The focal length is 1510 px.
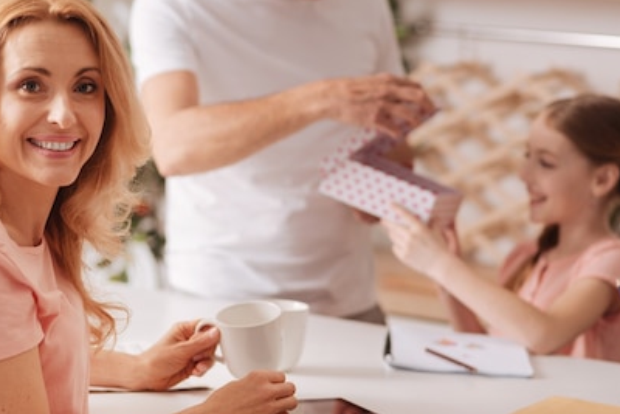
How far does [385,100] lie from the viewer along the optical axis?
2283 mm

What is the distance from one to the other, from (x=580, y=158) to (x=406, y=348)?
0.59 m

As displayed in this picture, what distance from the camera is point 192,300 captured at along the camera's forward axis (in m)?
2.37

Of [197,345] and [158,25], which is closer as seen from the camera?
[197,345]

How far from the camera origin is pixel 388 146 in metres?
2.39

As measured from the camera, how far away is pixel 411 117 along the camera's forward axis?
230 cm

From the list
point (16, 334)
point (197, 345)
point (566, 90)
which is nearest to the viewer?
point (16, 334)

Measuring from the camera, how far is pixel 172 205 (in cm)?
261

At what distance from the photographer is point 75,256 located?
5.61ft

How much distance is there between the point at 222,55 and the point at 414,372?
77 centimetres

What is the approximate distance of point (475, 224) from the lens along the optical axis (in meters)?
3.64

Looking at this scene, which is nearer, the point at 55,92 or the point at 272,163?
the point at 55,92

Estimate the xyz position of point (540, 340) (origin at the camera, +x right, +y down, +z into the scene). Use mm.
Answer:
(322, 186, 2133)

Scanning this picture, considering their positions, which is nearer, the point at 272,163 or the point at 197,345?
the point at 197,345

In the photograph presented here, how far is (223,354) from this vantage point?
1.85 m

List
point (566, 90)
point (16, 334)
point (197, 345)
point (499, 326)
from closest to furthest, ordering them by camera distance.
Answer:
point (16, 334) < point (197, 345) < point (499, 326) < point (566, 90)

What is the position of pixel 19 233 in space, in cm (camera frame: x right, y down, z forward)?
(-31, 3, 161)

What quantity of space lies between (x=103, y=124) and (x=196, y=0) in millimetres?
896

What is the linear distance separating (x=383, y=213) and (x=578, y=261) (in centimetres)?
34

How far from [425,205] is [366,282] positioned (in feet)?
1.32

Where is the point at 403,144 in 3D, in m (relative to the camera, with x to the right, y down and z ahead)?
(0.16, -0.11, 2.63)

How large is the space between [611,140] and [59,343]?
1207mm

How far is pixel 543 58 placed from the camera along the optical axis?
365cm
